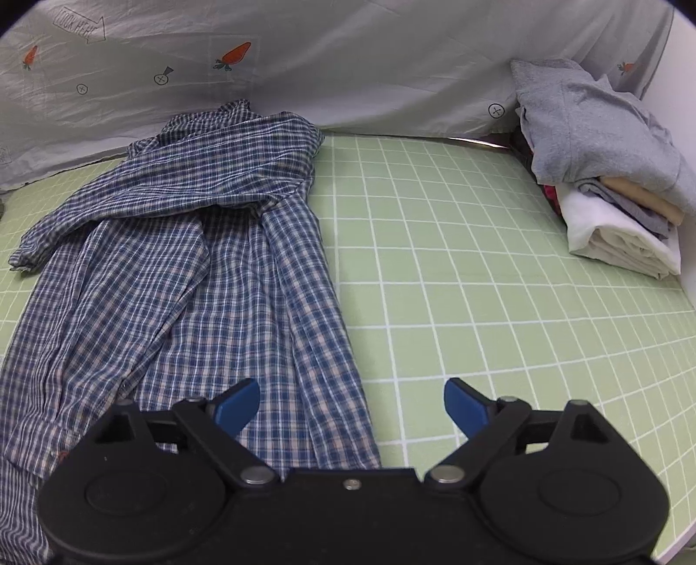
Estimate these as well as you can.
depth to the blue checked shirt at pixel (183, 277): 0.25 metres.
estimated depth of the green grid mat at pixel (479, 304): 0.28 metres.
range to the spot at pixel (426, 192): 0.39 metres.
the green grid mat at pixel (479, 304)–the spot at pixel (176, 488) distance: 0.28 metres.
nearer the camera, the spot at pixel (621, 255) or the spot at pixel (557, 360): The spot at pixel (557, 360).
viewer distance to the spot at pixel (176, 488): 0.05 metres.
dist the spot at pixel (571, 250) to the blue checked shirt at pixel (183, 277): 0.43 metres.
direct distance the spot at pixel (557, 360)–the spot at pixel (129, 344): 0.37 metres.
